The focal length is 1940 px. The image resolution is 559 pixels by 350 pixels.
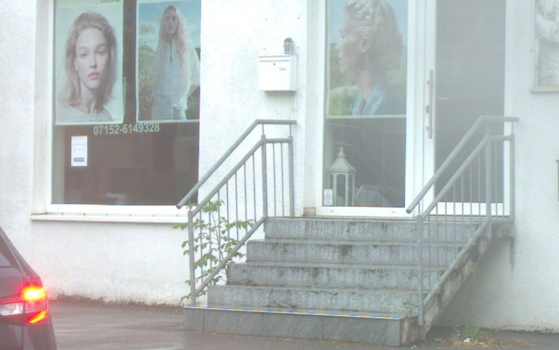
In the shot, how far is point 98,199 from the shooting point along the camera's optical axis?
2018cm

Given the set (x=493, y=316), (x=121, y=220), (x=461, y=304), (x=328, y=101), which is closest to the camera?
(x=461, y=304)

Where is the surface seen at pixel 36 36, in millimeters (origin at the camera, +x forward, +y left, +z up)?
(19789, 2476, 1394)

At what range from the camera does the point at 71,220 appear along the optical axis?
1934cm

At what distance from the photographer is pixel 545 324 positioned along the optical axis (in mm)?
16258

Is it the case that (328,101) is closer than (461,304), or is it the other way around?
(461,304)

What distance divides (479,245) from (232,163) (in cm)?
323

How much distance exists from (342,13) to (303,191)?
165 centimetres

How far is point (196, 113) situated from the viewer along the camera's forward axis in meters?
18.9

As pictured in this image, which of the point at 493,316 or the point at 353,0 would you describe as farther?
the point at 353,0

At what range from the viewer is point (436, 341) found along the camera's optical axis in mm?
15190

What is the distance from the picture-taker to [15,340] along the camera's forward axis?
8.35 metres

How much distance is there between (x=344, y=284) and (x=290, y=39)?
283 centimetres

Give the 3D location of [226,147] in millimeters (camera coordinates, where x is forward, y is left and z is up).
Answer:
(18296, 502, 255)

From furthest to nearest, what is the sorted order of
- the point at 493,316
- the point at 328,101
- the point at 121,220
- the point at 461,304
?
the point at 121,220
the point at 328,101
the point at 493,316
the point at 461,304

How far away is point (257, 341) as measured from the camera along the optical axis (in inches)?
616

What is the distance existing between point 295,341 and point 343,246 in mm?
1332

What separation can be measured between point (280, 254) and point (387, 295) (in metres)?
1.61

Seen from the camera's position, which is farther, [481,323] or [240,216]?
[240,216]

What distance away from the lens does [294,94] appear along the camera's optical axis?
17.8 m

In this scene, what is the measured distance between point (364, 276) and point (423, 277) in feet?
2.31

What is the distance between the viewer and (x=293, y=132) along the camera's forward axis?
17876 millimetres

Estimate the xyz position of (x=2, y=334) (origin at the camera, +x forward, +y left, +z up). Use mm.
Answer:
(8450, 1205, -688)
